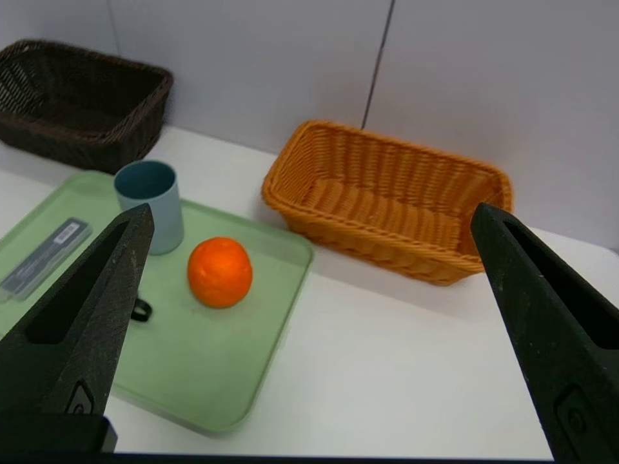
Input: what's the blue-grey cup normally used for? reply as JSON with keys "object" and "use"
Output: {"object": "blue-grey cup", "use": "holding drinks"}
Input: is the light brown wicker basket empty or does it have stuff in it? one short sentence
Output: The light brown wicker basket is empty.
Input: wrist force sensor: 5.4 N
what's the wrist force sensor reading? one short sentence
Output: The wrist force sensor reads 5.4 N.
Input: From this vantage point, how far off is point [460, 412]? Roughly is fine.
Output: about 43 centimetres
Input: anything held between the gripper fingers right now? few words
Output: no, nothing held
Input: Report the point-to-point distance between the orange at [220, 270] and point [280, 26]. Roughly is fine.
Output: about 33 centimetres
